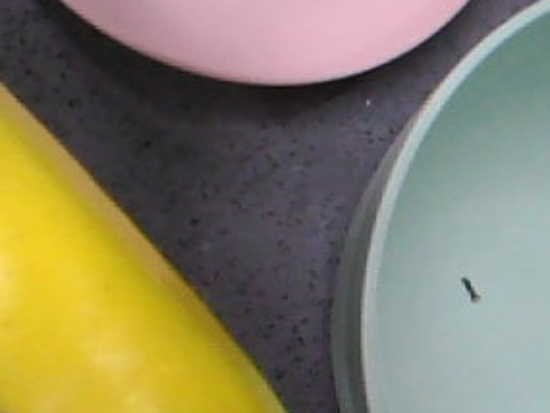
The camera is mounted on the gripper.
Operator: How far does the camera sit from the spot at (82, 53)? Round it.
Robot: About 31 cm
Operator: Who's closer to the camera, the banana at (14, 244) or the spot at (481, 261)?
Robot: The banana at (14, 244)
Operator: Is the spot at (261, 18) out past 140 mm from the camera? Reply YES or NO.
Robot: YES
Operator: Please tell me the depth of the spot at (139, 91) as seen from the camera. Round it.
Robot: About 31 cm
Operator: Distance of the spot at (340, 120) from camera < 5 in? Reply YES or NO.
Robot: NO
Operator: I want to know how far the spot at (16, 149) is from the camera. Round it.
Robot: About 15 cm
